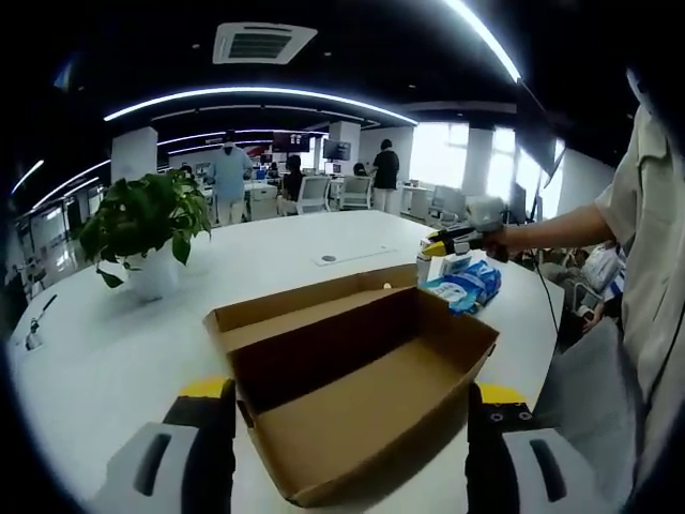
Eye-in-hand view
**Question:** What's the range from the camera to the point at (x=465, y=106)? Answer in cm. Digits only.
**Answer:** 290.1

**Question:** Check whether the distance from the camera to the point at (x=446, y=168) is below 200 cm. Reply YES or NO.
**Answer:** NO.

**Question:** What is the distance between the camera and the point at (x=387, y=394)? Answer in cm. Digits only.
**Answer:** 26.2

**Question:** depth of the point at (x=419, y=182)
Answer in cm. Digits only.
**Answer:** 467.6

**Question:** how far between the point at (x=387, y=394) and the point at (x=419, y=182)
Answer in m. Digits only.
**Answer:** 5.210

